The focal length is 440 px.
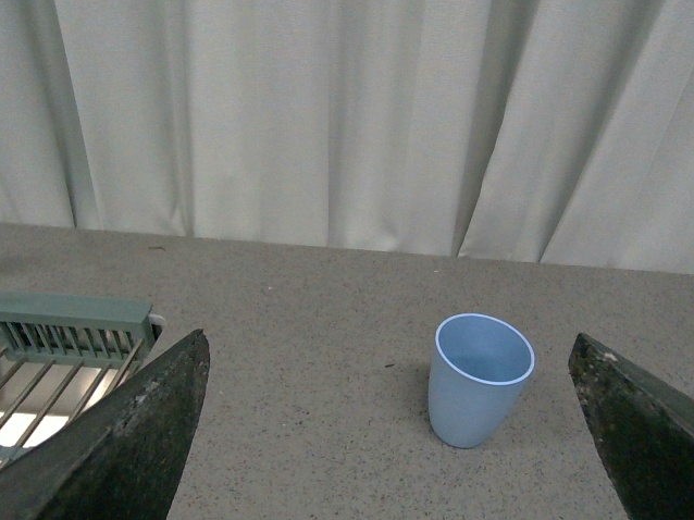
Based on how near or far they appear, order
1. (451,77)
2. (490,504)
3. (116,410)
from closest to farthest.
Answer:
(116,410) → (490,504) → (451,77)

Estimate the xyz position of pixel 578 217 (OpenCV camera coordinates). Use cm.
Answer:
(32.5, -6.0, 60.7)

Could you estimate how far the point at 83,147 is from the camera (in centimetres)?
62.1

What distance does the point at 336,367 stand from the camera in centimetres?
45.7

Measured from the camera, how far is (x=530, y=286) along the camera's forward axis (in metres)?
0.605

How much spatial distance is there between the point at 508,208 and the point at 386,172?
7.00 inches

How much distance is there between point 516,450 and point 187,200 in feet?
1.788

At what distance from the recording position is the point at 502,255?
65.3cm

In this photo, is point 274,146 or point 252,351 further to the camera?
point 274,146

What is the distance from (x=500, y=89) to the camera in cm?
54.4

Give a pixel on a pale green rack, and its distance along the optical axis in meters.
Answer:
[67,331], 0.488 meters

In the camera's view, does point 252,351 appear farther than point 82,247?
No

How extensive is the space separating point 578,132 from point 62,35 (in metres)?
0.648

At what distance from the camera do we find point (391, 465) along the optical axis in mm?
368

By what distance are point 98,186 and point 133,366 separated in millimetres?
288

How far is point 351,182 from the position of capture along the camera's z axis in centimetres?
61.5

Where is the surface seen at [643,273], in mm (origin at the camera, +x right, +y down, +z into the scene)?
(449, 21, 652)

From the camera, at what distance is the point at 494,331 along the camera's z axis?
380 millimetres
